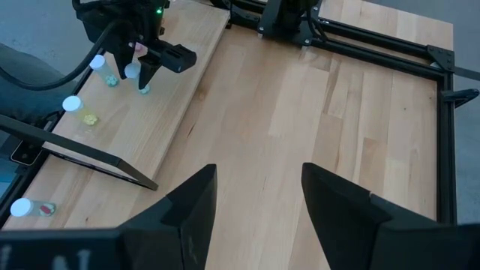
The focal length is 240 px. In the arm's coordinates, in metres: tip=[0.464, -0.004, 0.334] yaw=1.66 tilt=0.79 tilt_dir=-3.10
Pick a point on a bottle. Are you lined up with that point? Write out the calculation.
Bottle: at (73, 106)
Going straight down, the gripper lands at: (237, 227)
Gap right in the picture ≈ -0.254 m
Gap up in the picture ≈ 0.164 m
Picture right, in the arm's axes = (cos(yaw), sin(yaw)) = (cos(1.66), sin(1.66)) = (-0.089, 0.996)
Picture up, in the arm's axes = (-sin(yaw), cos(yaw)) = (-0.996, -0.089)
Move = gap right · picture right + gap up · picture up = -0.254 · (-0.089, 0.996) + 0.164 · (-0.996, -0.089) = (-0.141, -0.268) m
Goal = tip + move = (0.464, -0.004) + (-0.141, -0.268) = (0.323, -0.272) m
Distance to move = √((-0.141)² + (-0.268)²) = 0.303 m
Lined up (within 0.02 m)? 0.303 ≥ 0.02, so no
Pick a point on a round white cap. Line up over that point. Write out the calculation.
Round white cap: at (22, 206)
Going straight down, the gripper lands at: (237, 227)
Gap right in the picture ≈ -0.318 m
Gap up in the picture ≈ 0.022 m
Picture right, in the arm's axes = (cos(yaw), sin(yaw)) = (cos(1.66), sin(1.66)) = (-0.089, 0.996)
Picture up, in the arm's axes = (-sin(yaw), cos(yaw)) = (-0.996, -0.089)
Move = gap right · picture right + gap up · picture up = -0.318 · (-0.089, 0.996) + 0.022 · (-0.996, -0.089) = (0.006, -0.319) m
Goal = tip + move = (0.464, -0.004) + (0.006, -0.319) = (0.470, -0.323) m
Distance to move = √(0.006² + (-0.319)²) = 0.319 m
Lined up before the move (within 0.02 m)? 0.319 ≥ 0.02, so no
